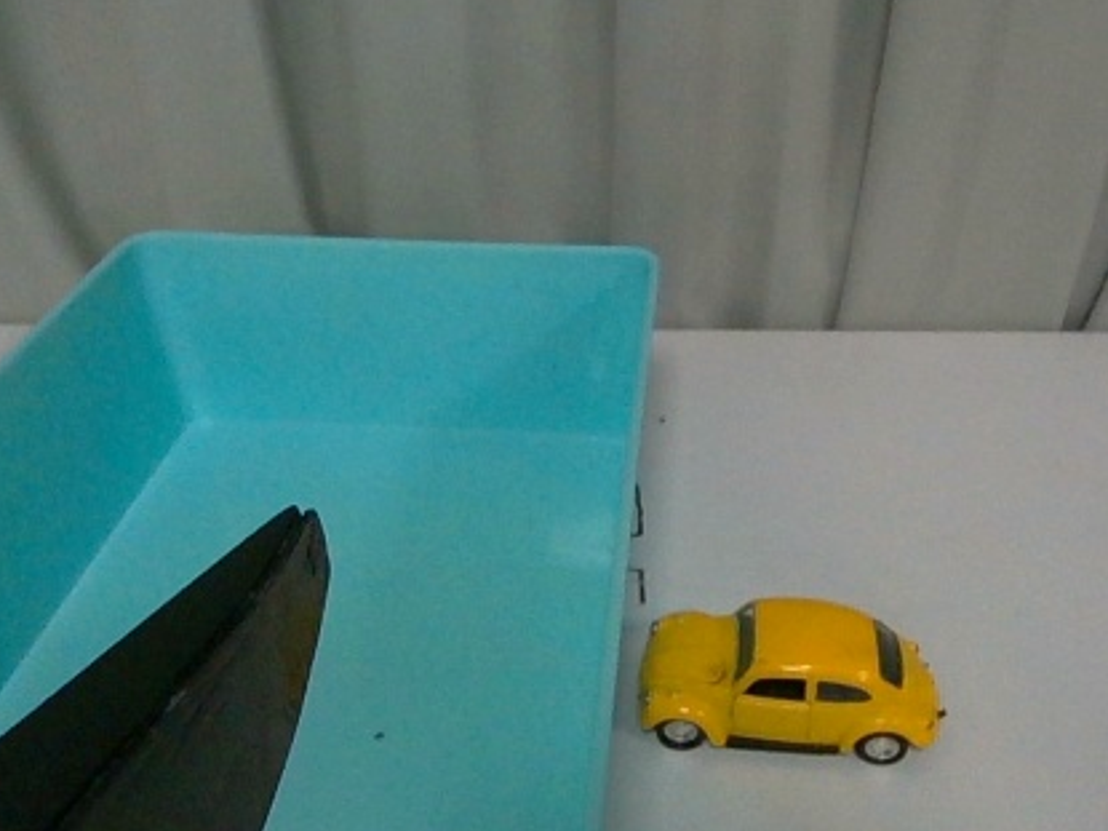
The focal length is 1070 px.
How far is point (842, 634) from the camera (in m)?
0.372
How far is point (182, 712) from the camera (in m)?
0.074
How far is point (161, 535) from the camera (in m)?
0.454
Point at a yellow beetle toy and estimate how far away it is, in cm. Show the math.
Pixel: (794, 674)
Edges: (642, 665), (934, 689)
Size in the image = sqrt((934 - 642)^2 + (689 - 665)^2) = 293 px
True size ≈ 10.3 cm
Depth = focal length * true size / size in the image = 1070 * 10.3 / 293 = 37.6 cm
